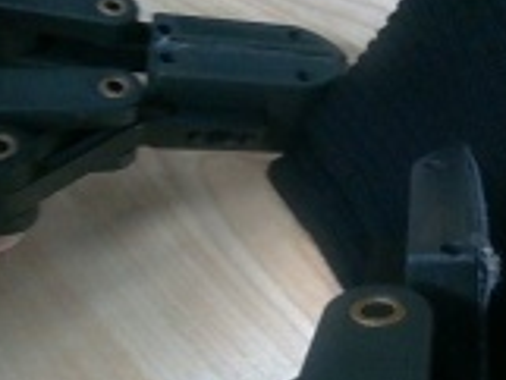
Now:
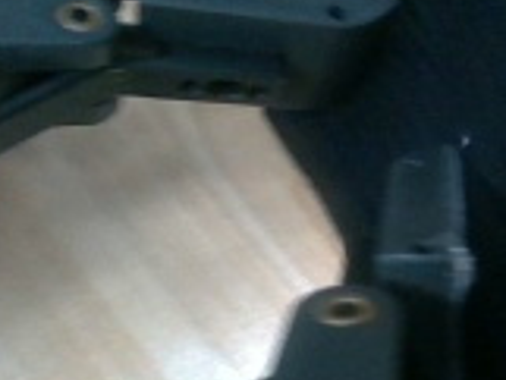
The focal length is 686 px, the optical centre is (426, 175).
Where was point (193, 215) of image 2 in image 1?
[188, 247]
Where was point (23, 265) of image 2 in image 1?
[32, 295]
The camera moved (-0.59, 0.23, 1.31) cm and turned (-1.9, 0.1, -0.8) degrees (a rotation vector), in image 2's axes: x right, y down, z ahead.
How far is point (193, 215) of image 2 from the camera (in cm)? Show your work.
Match in image 1: (188, 247)
Lens distortion: small
With the camera's turn undone = (188, 247) rotated by (1.9, -0.1, 0.8) degrees = (187, 221)
Shift in x = 187 - 193 = -6 px, too small to triangulate
Depth by eye: about 14.7 cm
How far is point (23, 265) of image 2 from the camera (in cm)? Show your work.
Match in image 1: (32, 295)
Lens distortion: small
With the camera's turn undone = (32, 295) rotated by (1.9, -0.1, 0.8) degrees = (31, 266)
Shift in x = 31 - 23 = 8 px, too small to triangulate
Depth by eye: about 16.0 cm
